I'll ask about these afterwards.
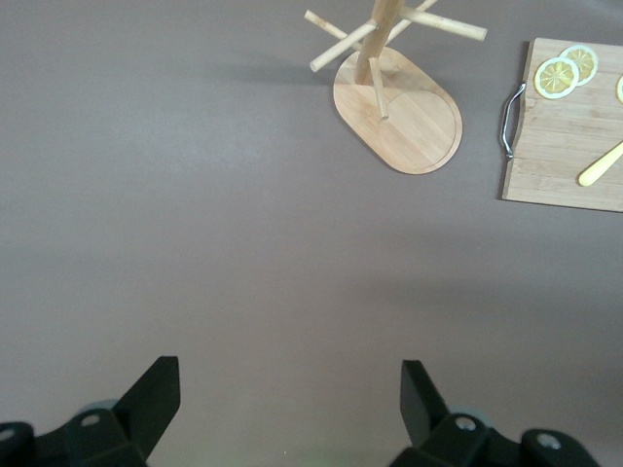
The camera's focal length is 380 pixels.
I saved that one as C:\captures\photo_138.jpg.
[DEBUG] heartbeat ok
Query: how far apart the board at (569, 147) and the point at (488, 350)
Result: My estimate is 350 millimetres.
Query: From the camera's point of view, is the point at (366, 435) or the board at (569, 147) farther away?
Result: The point at (366, 435) is more distant.
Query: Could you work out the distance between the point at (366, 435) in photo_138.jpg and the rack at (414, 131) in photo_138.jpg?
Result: 526 millimetres
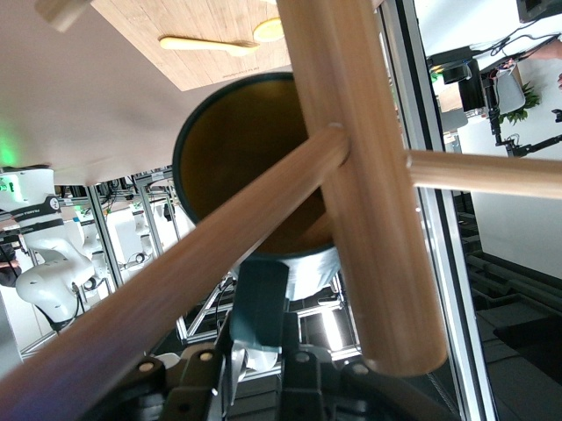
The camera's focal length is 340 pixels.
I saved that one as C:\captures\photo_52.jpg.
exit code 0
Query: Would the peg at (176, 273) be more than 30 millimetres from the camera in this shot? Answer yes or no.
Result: yes
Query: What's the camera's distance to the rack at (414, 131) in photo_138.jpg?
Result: The depth is 579 millimetres.
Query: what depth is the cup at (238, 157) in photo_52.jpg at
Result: About 162 millimetres.
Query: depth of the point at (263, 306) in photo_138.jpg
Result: Somewhere near 634 millimetres.
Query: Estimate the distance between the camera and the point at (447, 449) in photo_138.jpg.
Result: I'd estimate 93 millimetres.
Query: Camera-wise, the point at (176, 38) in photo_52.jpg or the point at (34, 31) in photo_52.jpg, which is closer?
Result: The point at (34, 31) in photo_52.jpg is closer to the camera.
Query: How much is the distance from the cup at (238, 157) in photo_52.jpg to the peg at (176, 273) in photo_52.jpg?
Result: Roughly 109 millimetres in a straight line.
